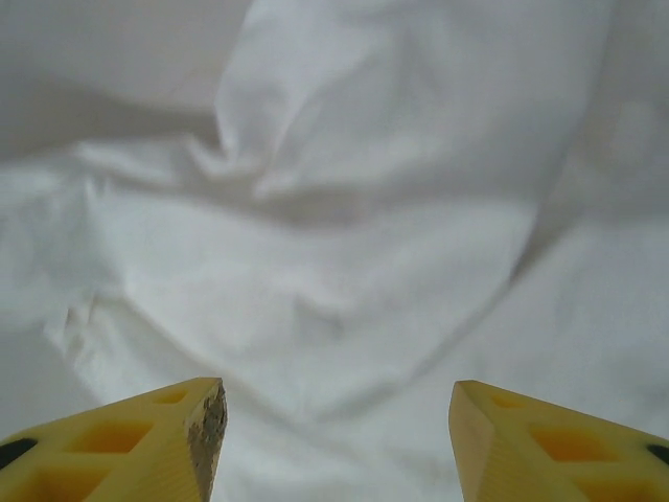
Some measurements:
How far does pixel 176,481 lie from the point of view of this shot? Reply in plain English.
Depth: 2.7 inches.
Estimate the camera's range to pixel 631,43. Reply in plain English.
I'd estimate 6.9 inches.
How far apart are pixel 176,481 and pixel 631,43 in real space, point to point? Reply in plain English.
Somewhere around 9.0 inches.
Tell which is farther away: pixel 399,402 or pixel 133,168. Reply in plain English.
Probably pixel 133,168.
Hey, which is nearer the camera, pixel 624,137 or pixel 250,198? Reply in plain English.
The closer one is pixel 624,137.
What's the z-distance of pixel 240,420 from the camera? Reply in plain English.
It's roughly 9.9 inches from the lens.
